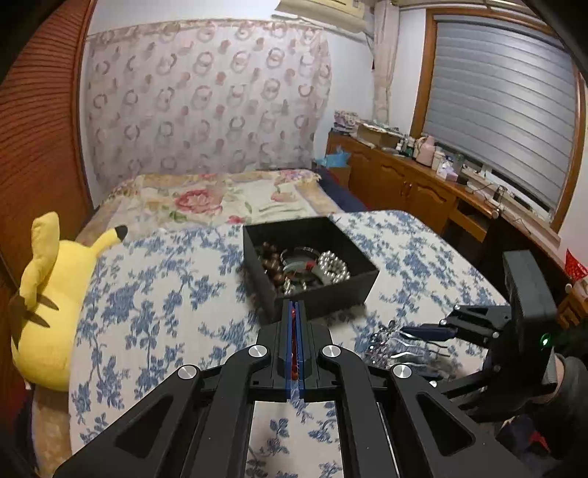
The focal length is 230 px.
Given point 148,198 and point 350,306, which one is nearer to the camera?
point 350,306

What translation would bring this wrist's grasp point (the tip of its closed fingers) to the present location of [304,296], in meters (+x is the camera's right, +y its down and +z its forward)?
(0.010, 0.009, 0.081)

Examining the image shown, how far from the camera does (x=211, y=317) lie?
233 mm

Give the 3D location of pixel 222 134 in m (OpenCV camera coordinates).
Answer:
(-0.638, -1.037, 1.763)

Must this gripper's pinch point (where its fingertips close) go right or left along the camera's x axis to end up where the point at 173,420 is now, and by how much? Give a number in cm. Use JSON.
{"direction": "left", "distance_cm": 3.3}

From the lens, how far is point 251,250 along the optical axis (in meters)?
0.26

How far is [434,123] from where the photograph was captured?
1.45 m

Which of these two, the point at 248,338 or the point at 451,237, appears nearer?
the point at 248,338

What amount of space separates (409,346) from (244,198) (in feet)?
3.45

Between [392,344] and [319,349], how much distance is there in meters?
0.19

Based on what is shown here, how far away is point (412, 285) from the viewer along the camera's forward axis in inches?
12.28

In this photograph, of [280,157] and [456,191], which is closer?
[456,191]

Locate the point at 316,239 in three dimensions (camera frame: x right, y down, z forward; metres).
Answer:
(0.034, -0.017, 0.340)

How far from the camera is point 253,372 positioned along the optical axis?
72 mm

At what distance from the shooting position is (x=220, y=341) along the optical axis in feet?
0.69

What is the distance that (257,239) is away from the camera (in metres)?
0.30

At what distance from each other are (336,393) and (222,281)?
0.24 m

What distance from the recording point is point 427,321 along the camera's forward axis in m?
0.26

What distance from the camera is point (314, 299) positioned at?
223mm

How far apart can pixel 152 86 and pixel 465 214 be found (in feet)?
8.16

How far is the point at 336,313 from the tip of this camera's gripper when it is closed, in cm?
14.5

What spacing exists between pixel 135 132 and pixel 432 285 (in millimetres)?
2192

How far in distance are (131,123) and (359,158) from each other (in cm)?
203.6

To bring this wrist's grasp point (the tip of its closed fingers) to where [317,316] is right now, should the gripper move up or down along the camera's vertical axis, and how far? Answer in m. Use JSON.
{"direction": "down", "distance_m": 0.040}

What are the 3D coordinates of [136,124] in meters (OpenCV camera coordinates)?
(-1.335, -1.071, 1.353)

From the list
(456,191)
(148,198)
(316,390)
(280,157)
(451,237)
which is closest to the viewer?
(316,390)

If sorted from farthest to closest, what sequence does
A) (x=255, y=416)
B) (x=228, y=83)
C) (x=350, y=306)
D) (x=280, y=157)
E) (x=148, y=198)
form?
(x=280, y=157) > (x=228, y=83) > (x=148, y=198) > (x=350, y=306) > (x=255, y=416)
